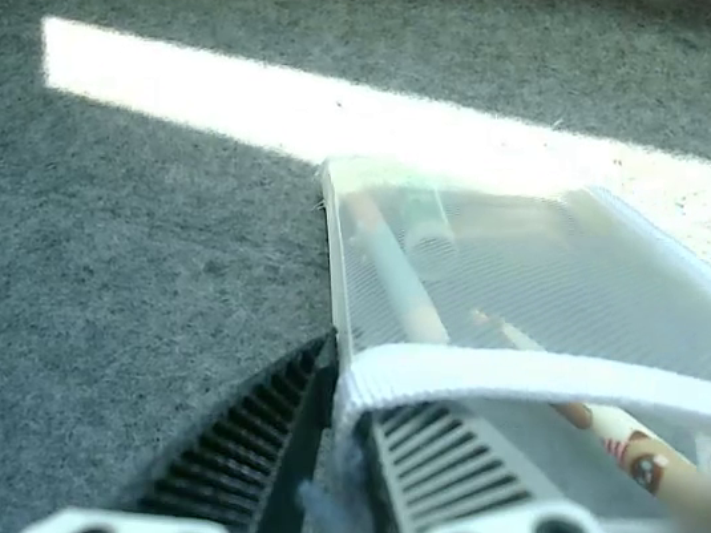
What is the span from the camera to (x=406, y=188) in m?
0.29

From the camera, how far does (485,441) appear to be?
95mm

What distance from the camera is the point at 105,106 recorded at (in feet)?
1.04

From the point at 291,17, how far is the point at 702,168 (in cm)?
23.1

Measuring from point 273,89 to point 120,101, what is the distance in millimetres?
81

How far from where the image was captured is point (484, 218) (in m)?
0.28

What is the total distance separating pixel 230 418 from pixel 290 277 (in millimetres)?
174

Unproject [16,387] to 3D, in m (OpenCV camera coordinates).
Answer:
(-0.145, 0.052, 0.259)

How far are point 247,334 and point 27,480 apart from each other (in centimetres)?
10.4

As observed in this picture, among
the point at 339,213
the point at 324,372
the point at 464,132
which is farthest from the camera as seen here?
the point at 464,132

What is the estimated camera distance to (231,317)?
270 millimetres

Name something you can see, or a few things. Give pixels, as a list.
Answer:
- clear mesh pouch [556, 274]
- pen [390, 266]

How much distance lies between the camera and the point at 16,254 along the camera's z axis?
0.929 feet

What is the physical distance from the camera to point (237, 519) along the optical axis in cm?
8.4

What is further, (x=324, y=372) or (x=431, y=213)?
(x=431, y=213)

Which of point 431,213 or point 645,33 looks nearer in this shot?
point 431,213

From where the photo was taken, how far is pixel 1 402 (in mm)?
256

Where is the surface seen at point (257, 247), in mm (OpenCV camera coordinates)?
(-47, -9, 283)
